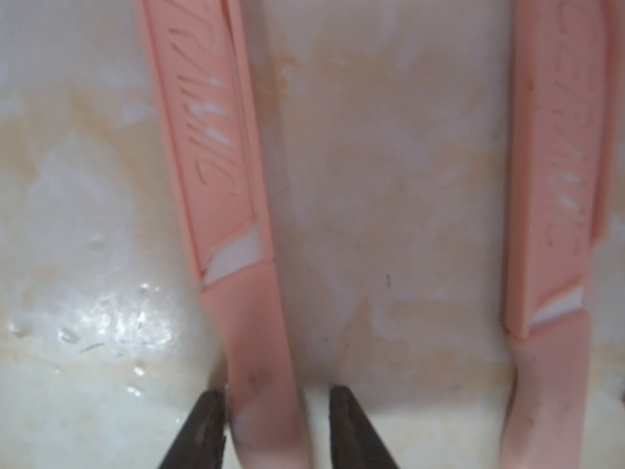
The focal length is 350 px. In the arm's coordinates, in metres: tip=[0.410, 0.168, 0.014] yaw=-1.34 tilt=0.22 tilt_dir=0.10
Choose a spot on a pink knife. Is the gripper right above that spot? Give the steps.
Pink knife: pixel (217, 153)
Going straight down, the gripper lands at: (271, 421)
Error right in the picture ≈ -0.012 m
Error up in the picture ≈ 0.067 m
Picture right, in the arm's axes = (cos(yaw), sin(yaw)) = (cos(-1.34), sin(-1.34)) = (0.229, -0.973)
Picture up, in the arm's axes = (-sin(yaw), cos(yaw)) = (0.973, 0.229)
Move = error right × picture right + error up × picture up = -0.012 × (0.229, -0.973) + 0.067 × (0.973, 0.229) = (0.062, 0.027) m
Goal = tip + move = (0.410, 0.168) + (0.062, 0.027) = (0.472, 0.195) m
Length of the move = √(0.062² + 0.027²) = 0.068 m
Lined up (within 0.02 m)? 0.068 ≥ 0.02, so no
